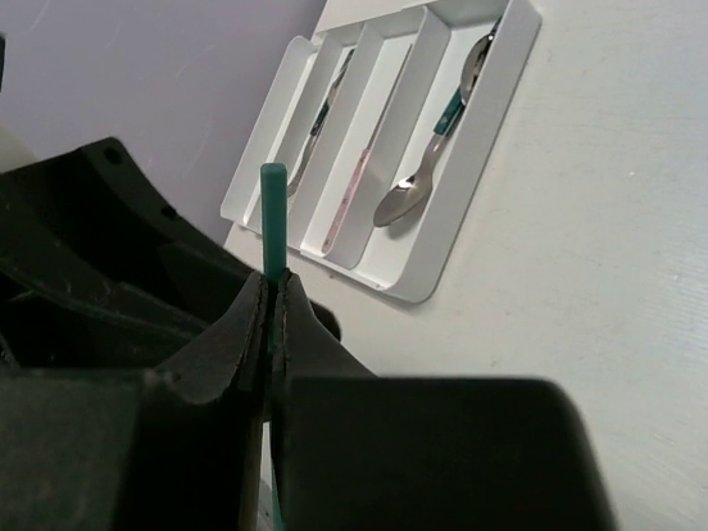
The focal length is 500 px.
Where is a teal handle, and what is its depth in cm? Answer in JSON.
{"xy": [444, 121], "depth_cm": 43.6}
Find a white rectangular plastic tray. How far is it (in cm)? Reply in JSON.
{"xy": [444, 23], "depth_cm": 48.3}
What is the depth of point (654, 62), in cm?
32.6
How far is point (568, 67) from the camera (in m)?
0.375
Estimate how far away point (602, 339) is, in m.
0.295
